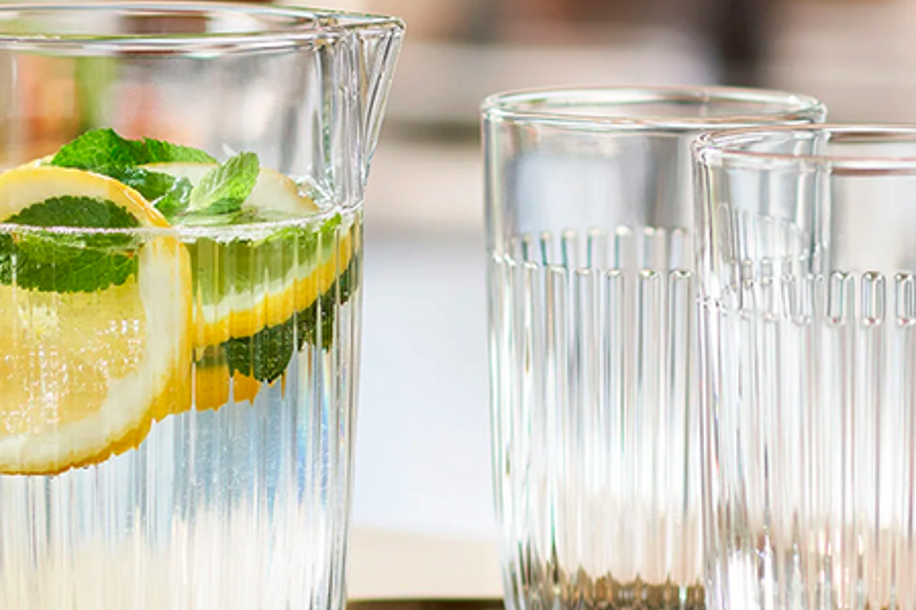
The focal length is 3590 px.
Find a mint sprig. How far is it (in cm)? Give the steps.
Pixel: (162, 182)
Opposite edges: (64, 147), (249, 192)
Span in pixels = √((249 - 64)² + (192 - 147)²) = 190 px
Real span ≈ 4.0 cm
Depth = focal length × real span / span in pixels = 3590 × 4.0 / 190 = 75.6 cm
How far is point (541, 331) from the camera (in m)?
0.836
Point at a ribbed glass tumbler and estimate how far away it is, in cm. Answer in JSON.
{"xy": [874, 445], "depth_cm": 73.9}
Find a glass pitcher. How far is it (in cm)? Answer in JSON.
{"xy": [100, 376], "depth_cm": 74.1}
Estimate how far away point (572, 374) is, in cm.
83.5
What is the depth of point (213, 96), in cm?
76.2
